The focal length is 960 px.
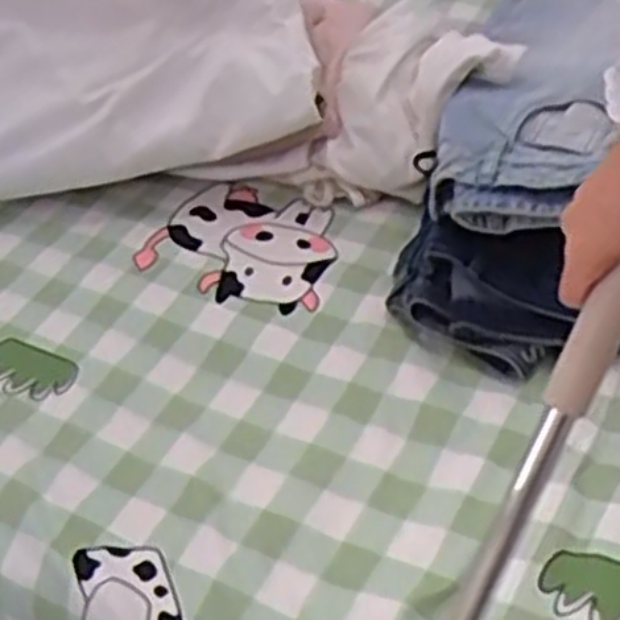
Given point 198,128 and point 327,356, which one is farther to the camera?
point 198,128

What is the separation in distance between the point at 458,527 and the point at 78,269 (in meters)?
0.550

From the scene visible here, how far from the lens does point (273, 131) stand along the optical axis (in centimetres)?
111.4

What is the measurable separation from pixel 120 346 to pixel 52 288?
0.131 meters

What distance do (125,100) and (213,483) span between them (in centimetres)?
49.8

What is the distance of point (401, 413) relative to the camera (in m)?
0.903

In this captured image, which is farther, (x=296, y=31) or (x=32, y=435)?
(x=296, y=31)

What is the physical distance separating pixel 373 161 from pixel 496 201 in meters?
0.273

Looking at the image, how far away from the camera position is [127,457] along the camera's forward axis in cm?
90.5

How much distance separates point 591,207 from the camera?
0.529 meters

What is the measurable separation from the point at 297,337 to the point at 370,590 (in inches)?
12.15

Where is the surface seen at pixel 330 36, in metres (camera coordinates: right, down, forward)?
(0.027, -0.362, 1.269)

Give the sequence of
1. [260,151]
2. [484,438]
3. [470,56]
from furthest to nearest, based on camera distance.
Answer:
[260,151]
[470,56]
[484,438]

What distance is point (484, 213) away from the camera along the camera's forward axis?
89.6 centimetres

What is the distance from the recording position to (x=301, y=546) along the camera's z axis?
31.79 inches

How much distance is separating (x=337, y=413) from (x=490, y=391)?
144 mm

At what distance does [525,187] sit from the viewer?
0.874 m

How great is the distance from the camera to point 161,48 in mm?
1150

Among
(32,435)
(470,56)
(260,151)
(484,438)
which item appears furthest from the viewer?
(260,151)

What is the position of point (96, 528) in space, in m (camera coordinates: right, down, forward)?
(-0.187, 0.192, 0.845)

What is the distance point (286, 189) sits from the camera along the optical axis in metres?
1.188

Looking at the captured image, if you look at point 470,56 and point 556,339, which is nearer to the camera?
point 556,339

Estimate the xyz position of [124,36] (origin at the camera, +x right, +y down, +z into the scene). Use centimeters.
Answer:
(-21.9, -32.4, 113.4)
